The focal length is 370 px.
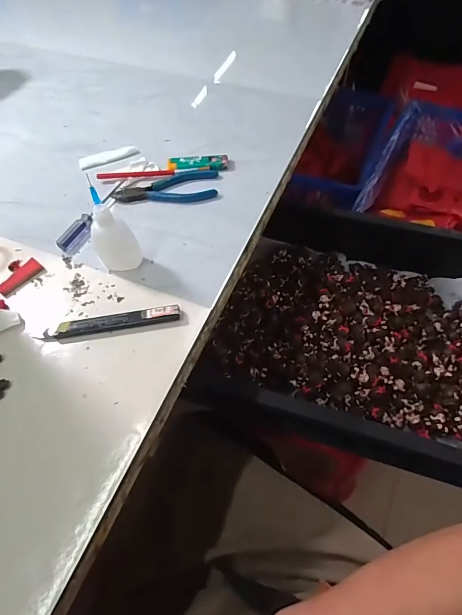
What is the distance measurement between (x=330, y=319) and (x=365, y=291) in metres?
0.121

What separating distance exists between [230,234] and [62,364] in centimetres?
22.3

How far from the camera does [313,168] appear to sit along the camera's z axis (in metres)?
1.201

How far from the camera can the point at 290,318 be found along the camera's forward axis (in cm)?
67.3

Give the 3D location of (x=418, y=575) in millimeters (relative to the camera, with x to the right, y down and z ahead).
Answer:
(142, 203, 279)

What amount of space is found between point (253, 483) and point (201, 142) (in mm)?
467

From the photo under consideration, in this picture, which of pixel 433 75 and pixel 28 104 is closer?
pixel 28 104

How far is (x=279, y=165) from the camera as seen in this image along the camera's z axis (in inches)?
19.02

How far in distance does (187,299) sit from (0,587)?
0.289m

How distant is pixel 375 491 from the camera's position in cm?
90.5

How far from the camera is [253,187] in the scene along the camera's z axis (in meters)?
0.464

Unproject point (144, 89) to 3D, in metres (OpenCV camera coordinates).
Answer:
(-0.140, -0.352, 0.597)

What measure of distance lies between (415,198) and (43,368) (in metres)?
1.174

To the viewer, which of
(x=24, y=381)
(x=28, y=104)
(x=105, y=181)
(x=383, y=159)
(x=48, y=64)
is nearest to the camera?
(x=24, y=381)

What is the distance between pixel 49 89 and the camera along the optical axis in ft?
1.964

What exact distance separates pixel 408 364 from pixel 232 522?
0.363 metres

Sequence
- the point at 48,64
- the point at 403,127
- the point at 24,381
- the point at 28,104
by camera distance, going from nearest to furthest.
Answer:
the point at 24,381, the point at 28,104, the point at 48,64, the point at 403,127

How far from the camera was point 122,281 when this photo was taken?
396 mm

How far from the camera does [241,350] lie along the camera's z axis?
2.135 feet

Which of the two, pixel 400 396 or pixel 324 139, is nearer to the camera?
pixel 400 396

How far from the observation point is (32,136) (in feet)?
1.765

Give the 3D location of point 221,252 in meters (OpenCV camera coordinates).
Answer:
(-0.011, -0.061, 0.411)
